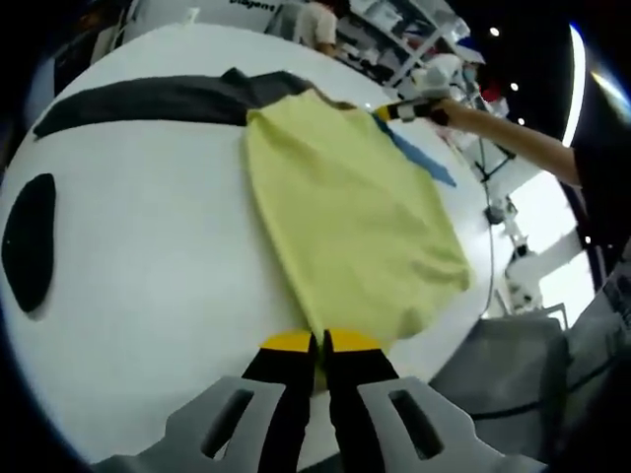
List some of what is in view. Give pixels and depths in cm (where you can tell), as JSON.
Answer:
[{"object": "yellow garment", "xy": [344, 212], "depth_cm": 18.6}, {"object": "blue strip", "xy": [426, 161], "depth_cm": 48.9}, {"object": "long dark grey band", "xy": [148, 99]}, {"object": "round white table", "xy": [148, 297], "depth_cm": 8.7}]

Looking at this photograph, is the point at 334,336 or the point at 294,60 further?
the point at 294,60

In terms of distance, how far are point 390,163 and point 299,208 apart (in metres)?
0.20

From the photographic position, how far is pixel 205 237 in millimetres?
124

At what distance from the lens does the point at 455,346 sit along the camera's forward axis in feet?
0.68

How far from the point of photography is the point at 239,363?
10.0 centimetres

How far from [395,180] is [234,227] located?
0.710 ft

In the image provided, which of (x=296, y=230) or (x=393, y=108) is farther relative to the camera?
(x=393, y=108)

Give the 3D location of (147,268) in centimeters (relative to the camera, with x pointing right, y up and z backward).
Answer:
(-10.4, -1.8, -9.4)

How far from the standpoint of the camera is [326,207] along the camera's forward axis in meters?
0.18

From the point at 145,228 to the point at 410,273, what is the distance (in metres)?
0.23

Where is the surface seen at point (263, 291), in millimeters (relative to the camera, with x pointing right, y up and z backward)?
(-37, -33, -128)

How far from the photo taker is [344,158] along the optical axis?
22.0cm

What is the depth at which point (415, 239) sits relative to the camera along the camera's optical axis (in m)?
0.23

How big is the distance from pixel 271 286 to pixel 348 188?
0.12 meters

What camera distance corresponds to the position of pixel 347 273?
15.7 centimetres

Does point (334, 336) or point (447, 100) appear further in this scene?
point (447, 100)

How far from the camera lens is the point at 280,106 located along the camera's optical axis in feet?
0.74
